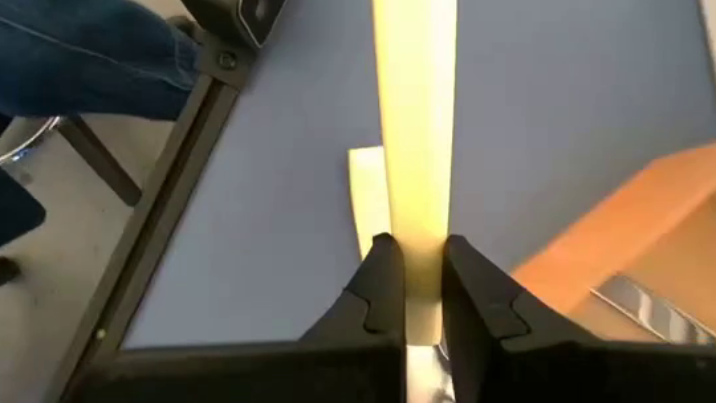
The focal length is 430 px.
(1) Is pixel (x=590, y=154) nearer to the camera than the pale cream utensil located at (x=414, y=102), or the other way round?
Solution: The pale cream utensil located at (x=414, y=102).
(2) Figure out whether pixel (x=428, y=96) or pixel (x=553, y=24) is nearer the camera.
Solution: Pixel (x=428, y=96).
(3) What is the distance between the camera and pixel (x=230, y=171) (m)?
Solution: Roughly 0.206 m.
(4) From the camera's point of view, which is nearer: pixel (x=16, y=365) or pixel (x=259, y=172)?
Solution: Pixel (x=259, y=172).
(5) Guess how far pixel (x=77, y=64) is from the lens. [m]
Solution: Roughly 0.330 m.
(6) Please determine how far apart pixel (x=77, y=64) and the pale cream utensil located at (x=414, y=102) are. [m]
Solution: Roughly 0.340 m.
